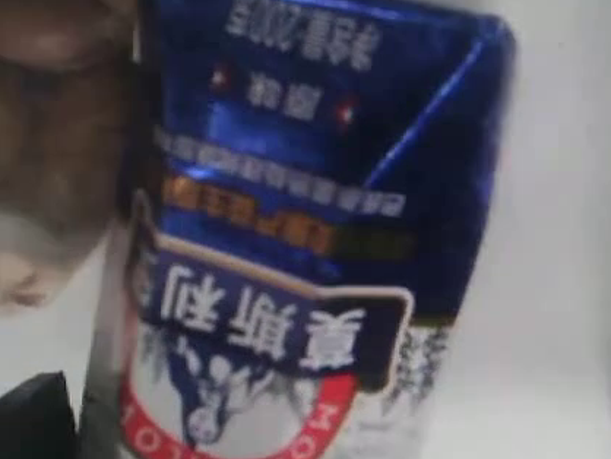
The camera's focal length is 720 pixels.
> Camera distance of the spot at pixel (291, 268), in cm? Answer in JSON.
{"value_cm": 7.8}
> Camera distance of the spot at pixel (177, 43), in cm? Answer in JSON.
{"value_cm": 8.0}
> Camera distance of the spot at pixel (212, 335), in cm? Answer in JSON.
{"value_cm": 8.2}
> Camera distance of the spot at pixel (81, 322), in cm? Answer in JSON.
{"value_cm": 14.8}
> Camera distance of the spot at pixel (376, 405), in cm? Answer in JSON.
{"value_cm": 8.4}
